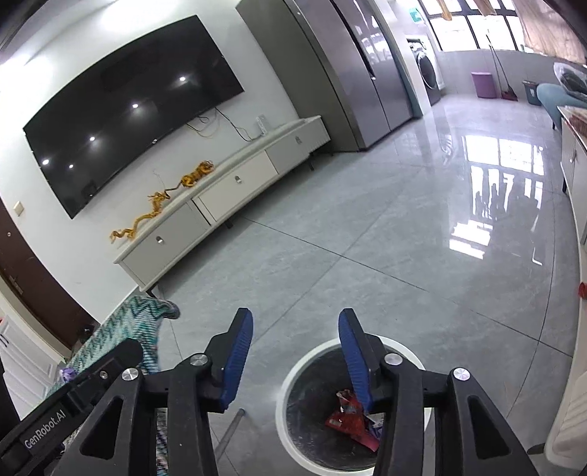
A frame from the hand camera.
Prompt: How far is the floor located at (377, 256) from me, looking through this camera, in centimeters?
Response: 87.3 cm.

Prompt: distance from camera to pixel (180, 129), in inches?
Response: 57.4 in.

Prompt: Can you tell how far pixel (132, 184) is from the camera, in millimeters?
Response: 1349 mm.

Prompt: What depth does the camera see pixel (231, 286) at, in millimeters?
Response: 1129 mm.

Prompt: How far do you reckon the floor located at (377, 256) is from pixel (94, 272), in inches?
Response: 72.8 in.

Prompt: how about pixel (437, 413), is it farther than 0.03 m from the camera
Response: Yes.

